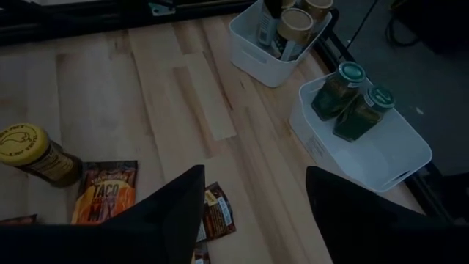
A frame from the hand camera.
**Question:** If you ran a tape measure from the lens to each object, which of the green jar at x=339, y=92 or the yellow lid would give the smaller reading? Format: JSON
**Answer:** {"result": "the yellow lid"}

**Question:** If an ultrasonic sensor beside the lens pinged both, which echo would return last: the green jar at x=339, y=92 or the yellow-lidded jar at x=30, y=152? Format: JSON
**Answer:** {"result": "the green jar"}

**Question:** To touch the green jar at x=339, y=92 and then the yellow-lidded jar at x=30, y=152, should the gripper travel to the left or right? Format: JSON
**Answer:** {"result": "left"}

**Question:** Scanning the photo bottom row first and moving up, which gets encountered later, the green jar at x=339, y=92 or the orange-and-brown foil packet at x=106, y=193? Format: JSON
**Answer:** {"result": "the green jar"}

